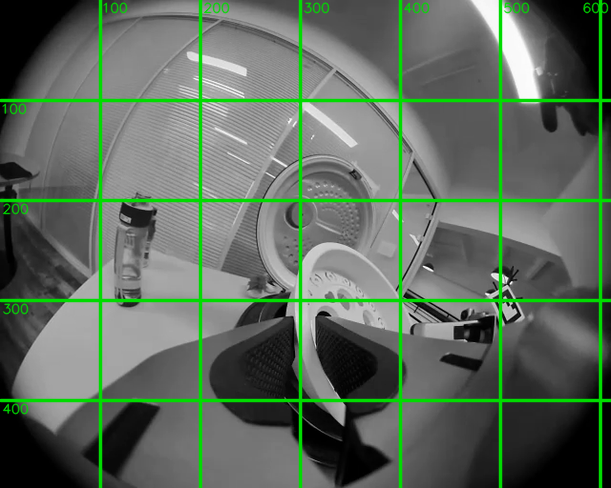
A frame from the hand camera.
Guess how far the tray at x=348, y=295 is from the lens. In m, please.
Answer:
approximately 0.171 meters
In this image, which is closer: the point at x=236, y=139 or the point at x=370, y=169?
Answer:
the point at x=236, y=139
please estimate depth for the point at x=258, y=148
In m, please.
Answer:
approximately 0.758 meters
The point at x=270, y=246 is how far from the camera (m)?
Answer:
approximately 0.226 meters
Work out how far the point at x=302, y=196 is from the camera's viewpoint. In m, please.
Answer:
approximately 0.235 meters
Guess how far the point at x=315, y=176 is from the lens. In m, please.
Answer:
approximately 0.236 meters
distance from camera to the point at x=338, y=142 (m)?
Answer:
approximately 0.919 meters
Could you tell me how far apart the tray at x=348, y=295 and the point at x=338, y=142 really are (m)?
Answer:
approximately 1.133 meters
